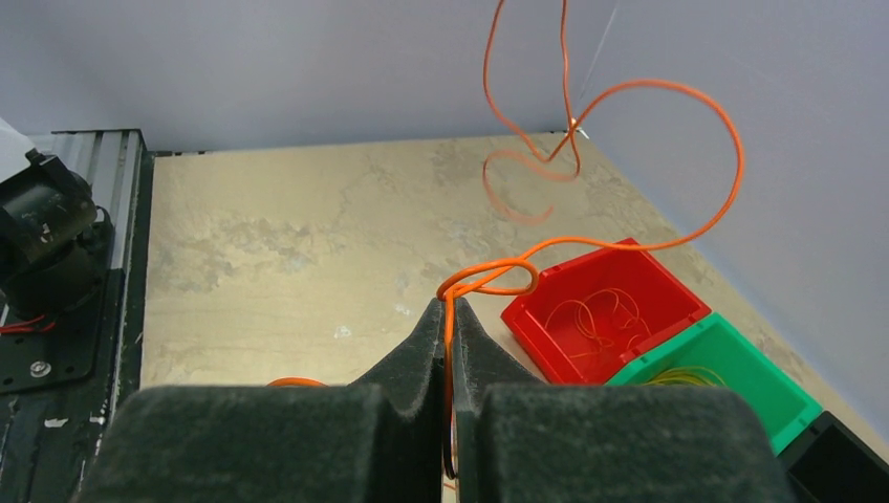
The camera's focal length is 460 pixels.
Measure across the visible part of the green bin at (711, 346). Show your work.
True span ≈ 15.0 cm
Opposite edges: (656, 346), (819, 413)
Apparent span = sqrt((819 - 656)^2 + (413 - 346)^2) = 176 px
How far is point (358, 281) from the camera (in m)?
0.52
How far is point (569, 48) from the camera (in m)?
0.79
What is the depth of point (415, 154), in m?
0.72
